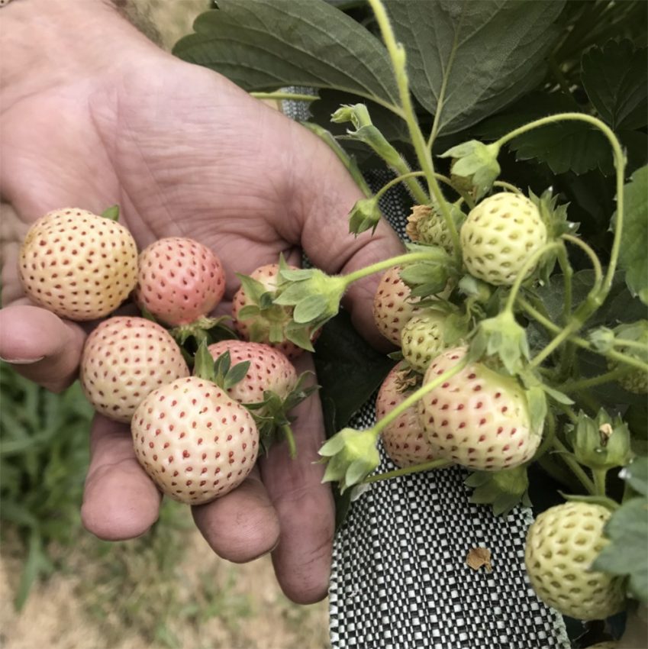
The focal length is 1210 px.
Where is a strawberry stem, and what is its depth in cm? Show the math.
Location: (417, 396)
Edges: (372, 430), (467, 358)
Span in the image = √((467 - 372)² + (430 - 358)²) = 119 px
Real span ≈ 2.5 cm
Distance from the camera = focal length · real span / span in the image = 1210 · 2.5 / 119 = 25.4 cm
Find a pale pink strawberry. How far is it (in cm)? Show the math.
Location: (195, 440)
Edges: (146, 398), (242, 480)
Span in the image = √((242 - 146)² + (480 - 398)²) = 126 px
Real span ≈ 3.4 cm
Distance from the camera = focal length · real span / span in the image = 1210 · 3.4 / 126 = 32.7 cm
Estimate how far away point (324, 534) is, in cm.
34.5
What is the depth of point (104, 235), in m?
0.364
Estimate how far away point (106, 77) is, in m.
0.436
